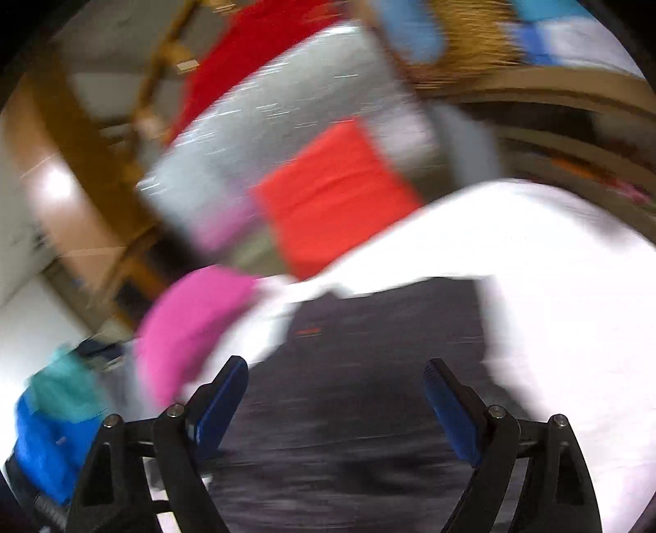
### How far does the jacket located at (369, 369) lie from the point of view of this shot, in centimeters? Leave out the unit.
31.6

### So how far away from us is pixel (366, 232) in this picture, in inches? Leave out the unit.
25.6

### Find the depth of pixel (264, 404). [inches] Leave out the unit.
14.9

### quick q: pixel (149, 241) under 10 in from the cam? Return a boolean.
false

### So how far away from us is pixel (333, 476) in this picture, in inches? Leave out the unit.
8.4

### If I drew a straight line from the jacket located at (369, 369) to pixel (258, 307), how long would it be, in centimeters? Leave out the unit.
37.3

